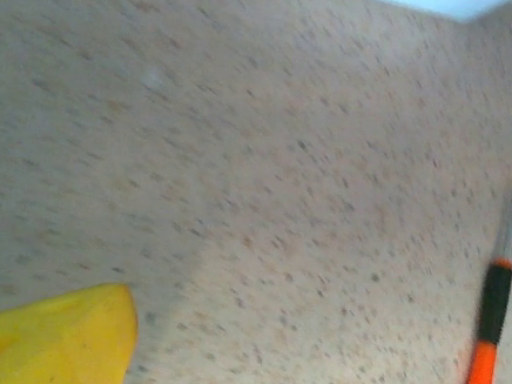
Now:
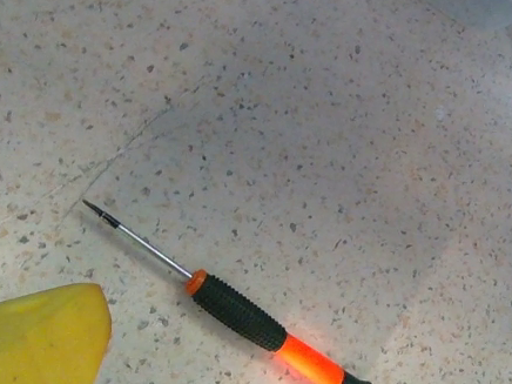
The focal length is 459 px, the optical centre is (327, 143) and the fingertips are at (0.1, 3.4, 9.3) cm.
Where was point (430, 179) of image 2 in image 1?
[151, 178]
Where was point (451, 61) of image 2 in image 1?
out of view
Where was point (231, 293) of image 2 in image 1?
out of view
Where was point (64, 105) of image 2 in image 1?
out of view
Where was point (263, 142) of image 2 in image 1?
out of view
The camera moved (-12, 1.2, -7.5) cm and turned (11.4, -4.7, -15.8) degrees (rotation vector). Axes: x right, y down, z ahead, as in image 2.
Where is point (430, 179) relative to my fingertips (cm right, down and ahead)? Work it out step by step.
Same point in image 1: (151, 178)
Lens distortion: small
Without the rotation = (151, 178) rotated by (-11.4, 4.7, 15.8) degrees = (174, 224)
Disparity in x = 174 - 430 = -256 px
Pixels from centre = 174 - 327 = -153 px
Depth = (focal length * move right - pixels from centre * move ahead) / disparity = (459 * (-12) - (-153) * (-7.5)) / (-256) = (-5508 - 1147.5) / (-256) = -6655.5 / (-256) = 26.0 cm
Right of the camera = (x - centre x) * depth / focal length = (430 - 327) * 26.0 / 459 = 5.8 cm
Down from the camera = (y - centre y) * depth / focal length = (179 - 143) * 26.0 / 459 = 2.0 cm
Offset = (right, down, depth) - fingertips = (5.8, 2.0, 26.0) - (0.1, 3.4, 9.3) = (5.7, -1.4, 16.7) cm
If I closed now, would that point be between the fingertips? no
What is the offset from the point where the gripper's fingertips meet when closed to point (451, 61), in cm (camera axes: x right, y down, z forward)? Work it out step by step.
Same point in image 1: out of view, so can't triangulate
Depth by eye ~ 28.8 cm
Right of the camera = (x - centre x) * depth / focal length = (451 - 327) * 28.8 / 459 = 7.8 cm
Down from the camera = (y - centre y) * depth / focal length = (61 - 143) * 28.8 / 459 = -5.1 cm
Offset = (right, down, depth) - fingertips = (7.8, -5.1, 28.8) - (0.1, 3.4, 9.3) = (7.7, -8.5, 19.5) cm
If I closed now, would that point be between the fingertips? no
